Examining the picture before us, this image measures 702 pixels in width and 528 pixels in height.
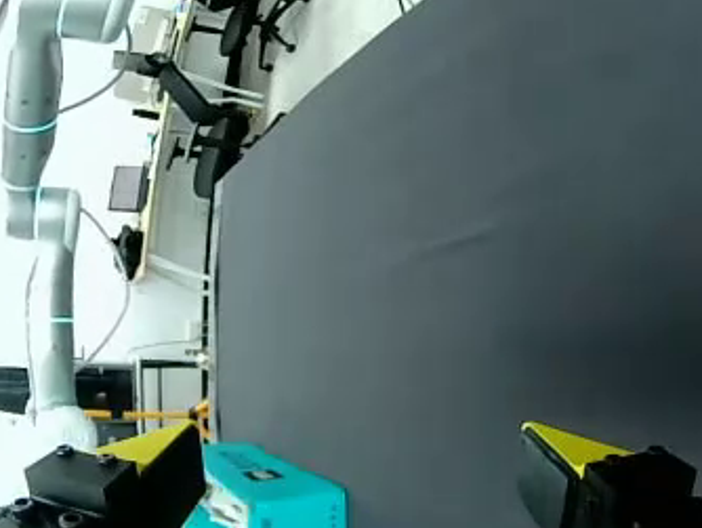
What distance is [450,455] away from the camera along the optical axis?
44.1 cm

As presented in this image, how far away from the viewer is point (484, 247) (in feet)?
1.445

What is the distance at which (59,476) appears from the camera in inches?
2.46

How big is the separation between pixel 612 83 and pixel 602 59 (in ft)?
0.092

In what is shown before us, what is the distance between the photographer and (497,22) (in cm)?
44.4

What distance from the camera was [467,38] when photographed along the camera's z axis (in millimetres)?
483

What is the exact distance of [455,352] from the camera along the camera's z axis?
1.503 ft

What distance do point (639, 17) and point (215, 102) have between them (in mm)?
3401

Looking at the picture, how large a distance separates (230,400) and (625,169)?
3.116 ft

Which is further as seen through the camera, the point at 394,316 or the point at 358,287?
the point at 358,287

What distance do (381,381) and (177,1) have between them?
4311mm

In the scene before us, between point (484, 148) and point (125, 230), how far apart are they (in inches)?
110.44

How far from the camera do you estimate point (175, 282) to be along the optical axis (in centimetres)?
316.9

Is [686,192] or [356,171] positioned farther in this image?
[356,171]

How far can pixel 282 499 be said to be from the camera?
53.2cm

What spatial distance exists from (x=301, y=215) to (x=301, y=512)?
49.1cm

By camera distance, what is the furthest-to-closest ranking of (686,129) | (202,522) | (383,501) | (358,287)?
(202,522)
(358,287)
(383,501)
(686,129)

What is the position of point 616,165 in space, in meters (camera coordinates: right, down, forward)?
(0.226, -0.084, 0.324)

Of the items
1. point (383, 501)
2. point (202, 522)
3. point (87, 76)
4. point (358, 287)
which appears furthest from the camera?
point (87, 76)

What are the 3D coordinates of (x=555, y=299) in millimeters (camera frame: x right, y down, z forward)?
(182, 32, 365)

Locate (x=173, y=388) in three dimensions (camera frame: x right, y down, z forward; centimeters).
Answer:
(-132.9, 92.4, 304.4)

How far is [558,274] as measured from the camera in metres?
0.366

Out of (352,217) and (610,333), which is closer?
(610,333)
